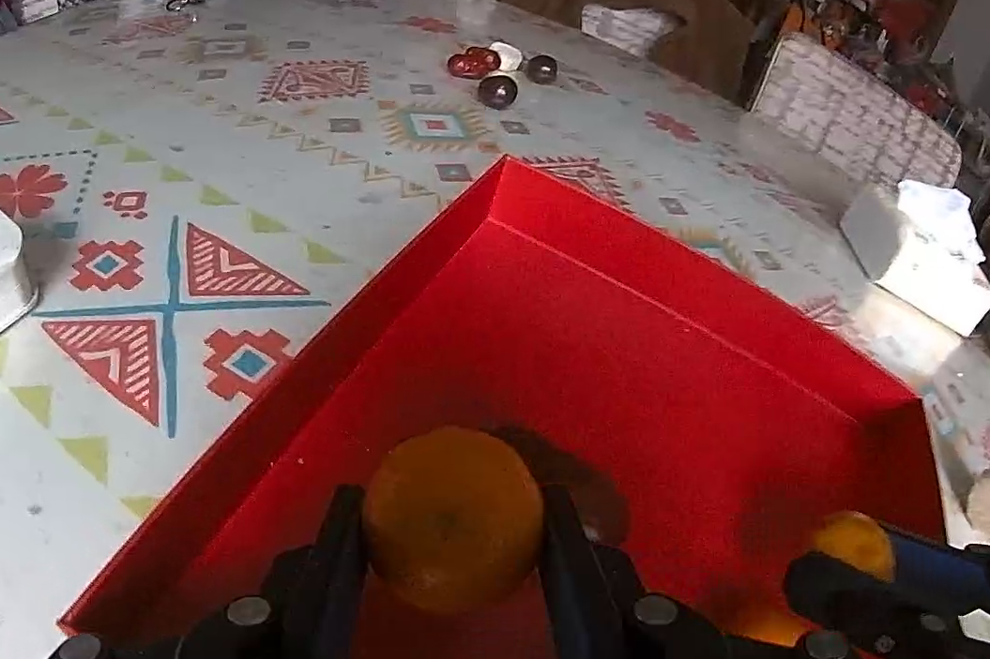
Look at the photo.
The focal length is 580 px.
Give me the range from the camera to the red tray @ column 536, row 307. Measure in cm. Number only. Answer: 22.9
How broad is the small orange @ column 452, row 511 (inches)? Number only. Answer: 1.3
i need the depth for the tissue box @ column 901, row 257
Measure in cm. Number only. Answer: 33.2
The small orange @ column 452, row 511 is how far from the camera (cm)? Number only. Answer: 9.9
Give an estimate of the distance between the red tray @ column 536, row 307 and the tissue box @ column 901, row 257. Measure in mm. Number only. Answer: 324
